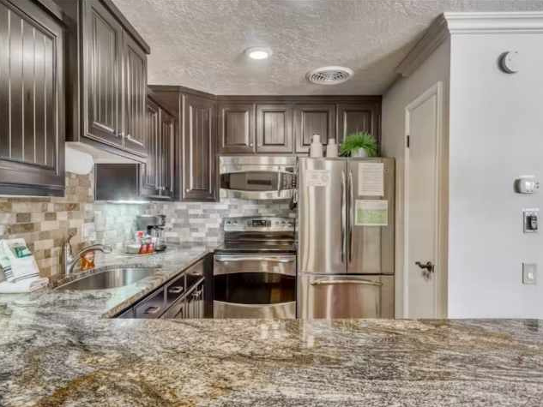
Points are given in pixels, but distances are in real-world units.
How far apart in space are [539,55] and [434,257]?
1048mm

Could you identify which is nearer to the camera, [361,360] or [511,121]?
[361,360]

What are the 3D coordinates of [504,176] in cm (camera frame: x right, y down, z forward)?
(107, -12, 149)

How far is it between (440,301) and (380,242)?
0.75 meters

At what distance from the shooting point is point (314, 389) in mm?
646

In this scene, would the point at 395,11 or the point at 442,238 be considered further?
the point at 442,238

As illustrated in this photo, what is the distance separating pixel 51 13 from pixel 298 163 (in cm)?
170

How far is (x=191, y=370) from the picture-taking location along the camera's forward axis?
2.34ft

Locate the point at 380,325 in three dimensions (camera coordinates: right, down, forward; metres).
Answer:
(0.32, 0.35, 0.96)

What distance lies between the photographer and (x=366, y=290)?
2360 mm

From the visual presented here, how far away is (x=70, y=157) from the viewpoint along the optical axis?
127 centimetres

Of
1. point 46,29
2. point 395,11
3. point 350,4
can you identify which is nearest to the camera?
point 350,4

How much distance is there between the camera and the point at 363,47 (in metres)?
1.73

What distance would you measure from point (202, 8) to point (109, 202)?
187 cm

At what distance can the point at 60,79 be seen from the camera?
43.5 inches

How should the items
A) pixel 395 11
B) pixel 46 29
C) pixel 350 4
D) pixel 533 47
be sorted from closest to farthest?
pixel 350 4 → pixel 46 29 → pixel 395 11 → pixel 533 47

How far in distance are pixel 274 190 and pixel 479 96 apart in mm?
1524

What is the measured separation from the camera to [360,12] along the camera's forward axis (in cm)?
89

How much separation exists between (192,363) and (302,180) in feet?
5.72

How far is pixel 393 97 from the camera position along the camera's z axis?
2.37 meters

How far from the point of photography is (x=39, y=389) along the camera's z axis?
66 centimetres

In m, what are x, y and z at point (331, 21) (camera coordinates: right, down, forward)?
(0.23, -0.69, 1.25)

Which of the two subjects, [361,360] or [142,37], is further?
[142,37]
